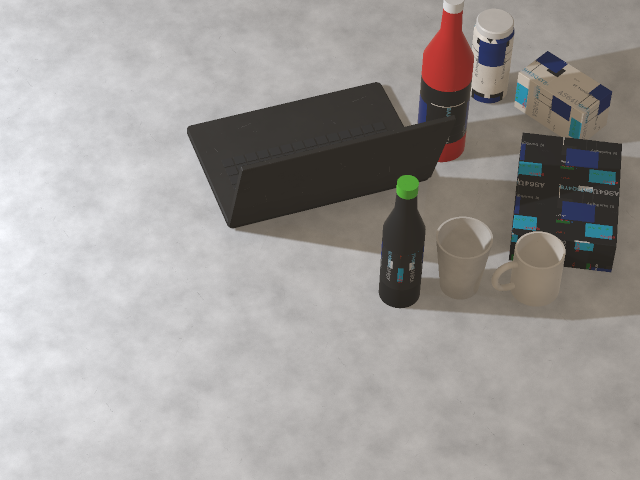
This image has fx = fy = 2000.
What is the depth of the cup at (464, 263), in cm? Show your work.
True size ≈ 11.8 cm
Opposite edges: (464, 217), (464, 298)
Apparent size = 298 - 217 = 81 px
Depth = focal length · true size / apparent size = 2000 · 11.8 / 81 = 291.4 cm
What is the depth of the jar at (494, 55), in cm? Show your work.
True size ≈ 5.7 cm
Opposite edges: (473, 53), (510, 58)
Apparent size = √((510 - 473)² + (58 - 53)²) = 37 px
Depth = focal length · true size / apparent size = 2000 · 5.7 / 37 = 308.1 cm
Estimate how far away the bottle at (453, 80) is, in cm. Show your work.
True size ≈ 7.6 cm
Opposite edges: (421, 78), (471, 82)
Apparent size = √((471 - 421)² + (82 - 78)²) = 50 px
Depth = focal length · true size / apparent size = 2000 · 7.6 / 50 = 304.0 cm
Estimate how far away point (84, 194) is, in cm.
302.2
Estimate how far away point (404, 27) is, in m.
3.286
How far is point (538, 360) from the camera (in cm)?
282.8
